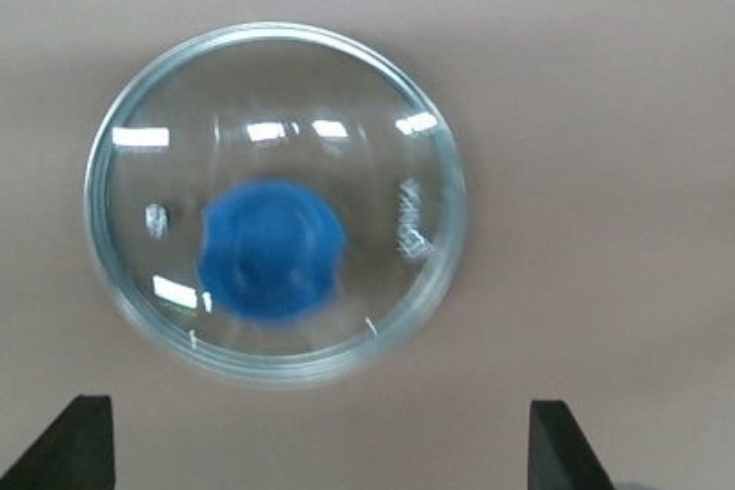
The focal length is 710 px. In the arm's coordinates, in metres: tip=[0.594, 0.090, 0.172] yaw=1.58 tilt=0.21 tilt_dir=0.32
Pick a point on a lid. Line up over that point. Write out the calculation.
Lid: pixel (277, 188)
Spot straight below the gripper: (322, 210)
Gap right in the image ≈ -0.017 m
Gap up in the image ≈ 0.011 m
Image right, in the arm's axes = (cos(yaw), sin(yaw)) = (cos(1.58), sin(1.58)) = (-0.009, 1.000)
Image up, in the arm's axes = (-sin(yaw), cos(yaw)) = (-1.000, -0.009)
Move = gap right * image right + gap up * image up = -0.017 * (-0.009, 1.000) + 0.011 * (-1.000, -0.009) = (-0.011, -0.017) m
Goal = tip + move = (0.594, 0.090) + (-0.011, -0.017) = (0.583, 0.073) m
Distance to move = sqrt((-0.011)^2 + (-0.017)^2) = 0.02025 m
Lined up already (within 0.02 m)? 0.02025 >= 0.02, so no
